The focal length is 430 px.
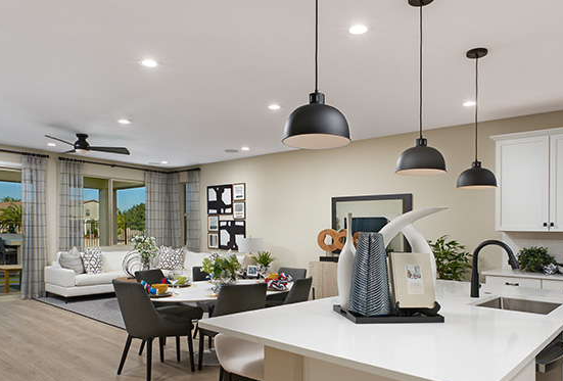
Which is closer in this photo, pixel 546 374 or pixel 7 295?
pixel 546 374

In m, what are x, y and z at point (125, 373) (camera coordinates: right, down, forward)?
(-1.38, 1.62, 3.73)

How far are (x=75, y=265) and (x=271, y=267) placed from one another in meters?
3.43

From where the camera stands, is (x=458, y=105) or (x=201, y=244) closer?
(x=458, y=105)

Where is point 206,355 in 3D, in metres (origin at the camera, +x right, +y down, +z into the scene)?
(-0.75, 1.66, 4.25)

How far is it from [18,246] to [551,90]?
26.5 feet

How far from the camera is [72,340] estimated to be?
188 inches

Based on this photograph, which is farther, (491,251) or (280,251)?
(280,251)

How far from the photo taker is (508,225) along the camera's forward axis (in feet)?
15.7

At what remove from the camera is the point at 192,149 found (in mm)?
7470

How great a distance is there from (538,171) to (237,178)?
545cm

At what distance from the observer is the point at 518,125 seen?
17.1 ft

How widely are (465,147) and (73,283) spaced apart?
20.7ft

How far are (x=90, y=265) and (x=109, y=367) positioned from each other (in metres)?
4.05

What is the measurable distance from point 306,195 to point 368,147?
4.75 feet

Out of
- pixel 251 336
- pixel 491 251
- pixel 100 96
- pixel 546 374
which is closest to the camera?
pixel 251 336

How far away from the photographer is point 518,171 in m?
4.72

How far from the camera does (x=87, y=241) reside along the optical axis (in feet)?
27.9

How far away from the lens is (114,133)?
6184 mm

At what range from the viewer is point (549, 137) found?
453 cm

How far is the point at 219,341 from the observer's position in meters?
2.30

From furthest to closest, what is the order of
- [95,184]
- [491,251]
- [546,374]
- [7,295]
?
[95,184]
[7,295]
[491,251]
[546,374]

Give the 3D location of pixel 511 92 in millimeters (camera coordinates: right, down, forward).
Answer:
(2262, -963, 4250)
